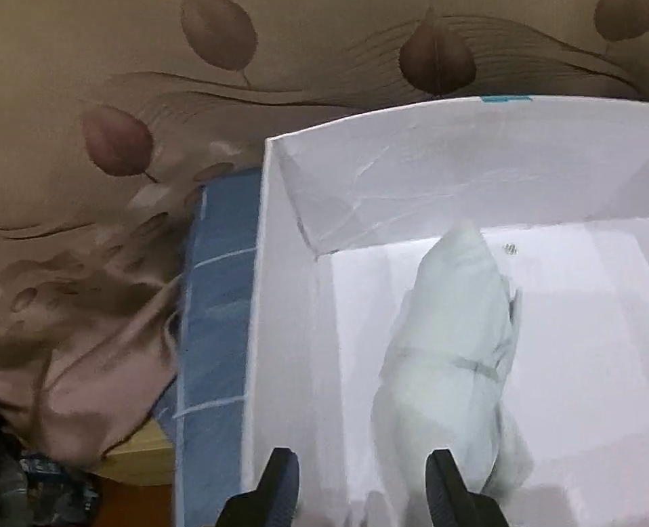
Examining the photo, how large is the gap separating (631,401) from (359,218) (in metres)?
0.21

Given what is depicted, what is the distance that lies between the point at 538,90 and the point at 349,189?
0.21 metres

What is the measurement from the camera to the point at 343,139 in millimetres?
238

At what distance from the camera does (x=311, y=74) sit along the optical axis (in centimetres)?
31.6

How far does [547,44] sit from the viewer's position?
278 millimetres

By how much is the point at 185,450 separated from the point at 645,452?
29.6 cm

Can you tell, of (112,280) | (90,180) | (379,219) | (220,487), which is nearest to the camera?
(220,487)

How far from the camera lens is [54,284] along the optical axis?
461 millimetres

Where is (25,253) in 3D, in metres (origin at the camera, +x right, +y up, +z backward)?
(-0.347, 0.032, -0.396)

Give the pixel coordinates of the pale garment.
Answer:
(452, 368)

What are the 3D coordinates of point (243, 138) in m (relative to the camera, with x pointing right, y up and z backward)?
(-0.078, 0.121, -0.384)

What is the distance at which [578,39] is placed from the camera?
0.27 m

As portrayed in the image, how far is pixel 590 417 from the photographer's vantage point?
19.1 cm

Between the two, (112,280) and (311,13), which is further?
(112,280)

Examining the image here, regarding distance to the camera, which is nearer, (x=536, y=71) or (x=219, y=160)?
(x=536, y=71)

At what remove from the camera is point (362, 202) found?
273 mm

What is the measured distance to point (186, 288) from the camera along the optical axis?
13.62 inches

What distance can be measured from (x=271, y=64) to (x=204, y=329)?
214 millimetres
